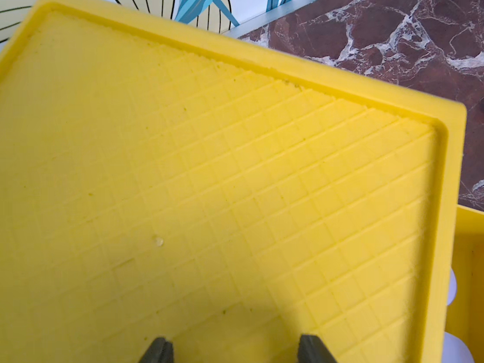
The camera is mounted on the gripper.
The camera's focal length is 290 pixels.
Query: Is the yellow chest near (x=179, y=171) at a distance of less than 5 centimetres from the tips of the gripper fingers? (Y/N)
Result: N
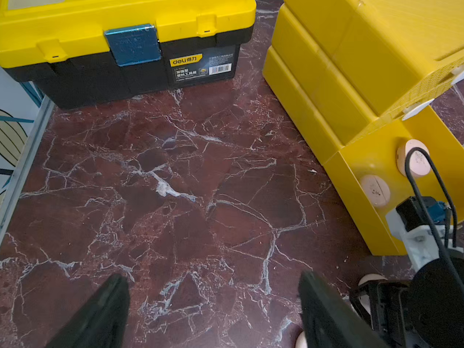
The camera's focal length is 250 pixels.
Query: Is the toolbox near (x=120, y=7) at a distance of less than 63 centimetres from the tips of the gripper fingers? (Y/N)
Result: Y
